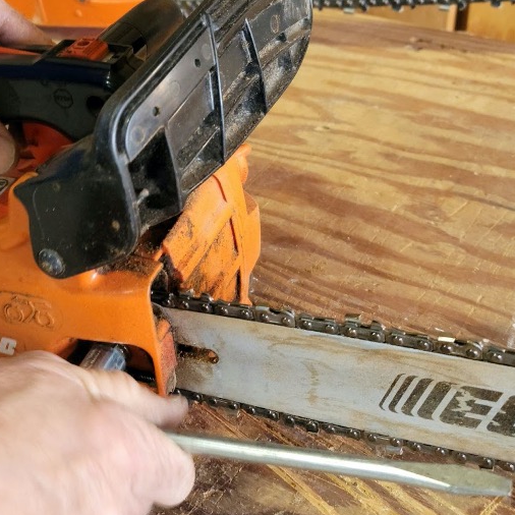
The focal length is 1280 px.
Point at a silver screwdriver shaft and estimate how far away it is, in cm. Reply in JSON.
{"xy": [322, 457], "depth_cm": 55.5}
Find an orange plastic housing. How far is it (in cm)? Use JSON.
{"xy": [13, 295], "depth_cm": 57.0}
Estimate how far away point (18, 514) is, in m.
0.483
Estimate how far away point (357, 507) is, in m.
0.591
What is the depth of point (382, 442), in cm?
59.5
